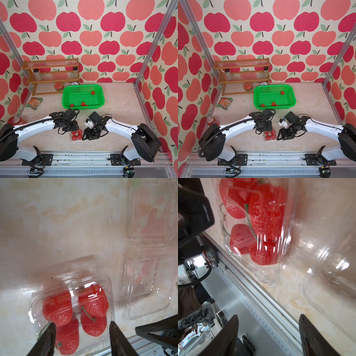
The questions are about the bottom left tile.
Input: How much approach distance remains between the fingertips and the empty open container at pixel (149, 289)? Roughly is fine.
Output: roughly 11 cm
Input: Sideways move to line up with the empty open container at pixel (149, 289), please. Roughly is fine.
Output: 14 cm right
